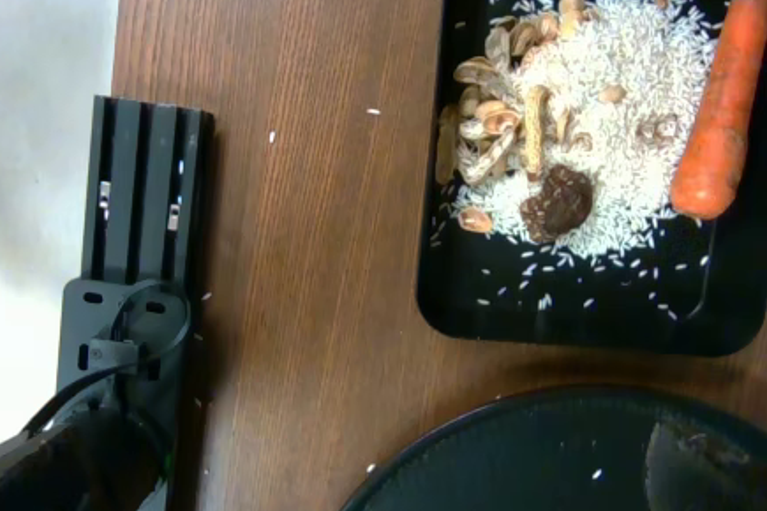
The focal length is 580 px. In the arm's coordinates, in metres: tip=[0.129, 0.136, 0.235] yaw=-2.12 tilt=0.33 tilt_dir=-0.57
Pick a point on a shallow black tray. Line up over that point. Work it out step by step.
Shallow black tray: at (603, 312)
Spot straight below the gripper: (371, 254)
Offset right in the picture ≈ 0.139 m
Offset up in the picture ≈ -0.033 m
Picture right, in the arm's axes = (cos(yaw), sin(yaw)) = (cos(-2.12), sin(-2.12)) = (-0.522, -0.853)
Picture up, in the arm's axes = (-sin(yaw), cos(yaw)) = (0.853, -0.522)
Move = offset right · picture right + offset up · picture up = 0.139 · (-0.522, -0.853) + (-0.033) · (0.853, -0.522) = (-0.101, -0.101) m
Goal = tip + move = (0.129, 0.136) + (-0.101, -0.101) = (0.028, 0.035) m
Length of the move = √((-0.101)² + (-0.101)²) = 0.143 m
Lined up to begin with (within 0.02 m)? 0.143 ≥ 0.02, so no
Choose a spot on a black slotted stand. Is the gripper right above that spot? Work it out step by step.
Black slotted stand: at (134, 233)
Spot straight below the gripper: (371, 254)
Offset right in the picture ≈ -0.133 m
Offset up in the picture ≈ 0.014 m
Picture right, in the arm's axes = (cos(yaw), sin(yaw)) = (cos(-2.12), sin(-2.12)) = (-0.522, -0.853)
Picture up, in the arm's axes = (-sin(yaw), cos(yaw)) = (0.853, -0.522)
Move = offset right · picture right + offset up · picture up = -0.133 · (-0.522, -0.853) + 0.014 · (0.853, -0.522) = (0.081, 0.106) m
Goal = tip + move = (0.129, 0.136) + (0.081, 0.106) = (0.210, 0.242) m
Length of the move = √(0.081² + 0.106²) = 0.133 m
Lined up (within 0.02 m)? 0.133 ≥ 0.02, so no
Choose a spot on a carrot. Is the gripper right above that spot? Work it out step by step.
Carrot: at (716, 99)
Spot straight below the gripper: (371, 254)
Offset right in the picture ≈ 0.186 m
Offset up in the picture ≈ 0.089 m
Picture right, in the arm's axes = (cos(yaw), sin(yaw)) = (cos(-2.12), sin(-2.12)) = (-0.522, -0.853)
Picture up, in the arm's axes = (-sin(yaw), cos(yaw)) = (0.853, -0.522)
Move = offset right · picture right + offset up · picture up = 0.186 · (-0.522, -0.853) + 0.089 · (0.853, -0.522) = (-0.021, -0.205) m
Goal = tip + move = (0.129, 0.136) + (-0.021, -0.205) = (0.108, -0.069) m
Length of the move = √((-0.021)² + (-0.205)²) = 0.206 m
Lined up (within 0.02 m)? 0.206 ≥ 0.02, so no
